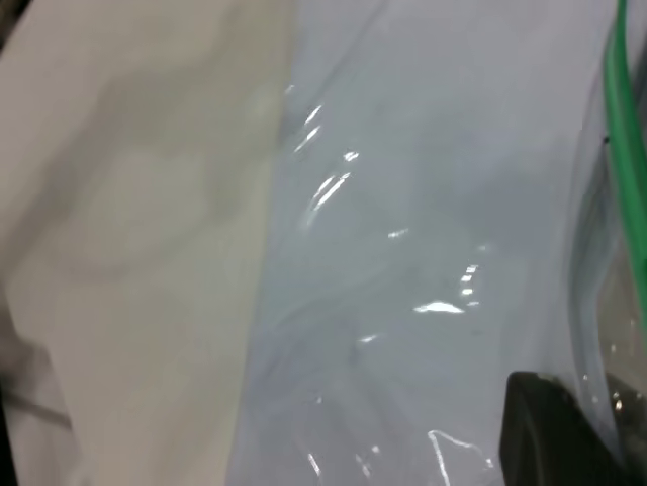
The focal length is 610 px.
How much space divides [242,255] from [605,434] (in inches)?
8.27

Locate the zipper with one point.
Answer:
(627, 152)

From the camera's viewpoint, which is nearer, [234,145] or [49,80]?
[234,145]

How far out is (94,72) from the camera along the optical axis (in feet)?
1.564

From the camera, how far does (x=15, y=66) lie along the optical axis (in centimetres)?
59.3

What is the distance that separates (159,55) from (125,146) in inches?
2.61

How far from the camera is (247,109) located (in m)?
0.336

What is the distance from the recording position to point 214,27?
1.258ft

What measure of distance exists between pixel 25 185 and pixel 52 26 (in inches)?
6.48

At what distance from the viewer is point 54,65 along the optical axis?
532 mm

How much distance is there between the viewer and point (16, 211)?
492 mm

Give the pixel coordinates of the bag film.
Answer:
(425, 252)

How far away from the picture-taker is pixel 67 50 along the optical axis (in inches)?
20.60

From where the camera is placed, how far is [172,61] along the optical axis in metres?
0.406

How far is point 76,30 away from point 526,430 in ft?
1.742

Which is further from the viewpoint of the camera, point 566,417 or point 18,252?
point 18,252

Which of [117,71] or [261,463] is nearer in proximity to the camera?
[261,463]

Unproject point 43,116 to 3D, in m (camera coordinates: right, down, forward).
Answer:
(-0.226, -0.108, 0.513)

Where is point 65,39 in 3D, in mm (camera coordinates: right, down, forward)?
(-217, -179, 534)
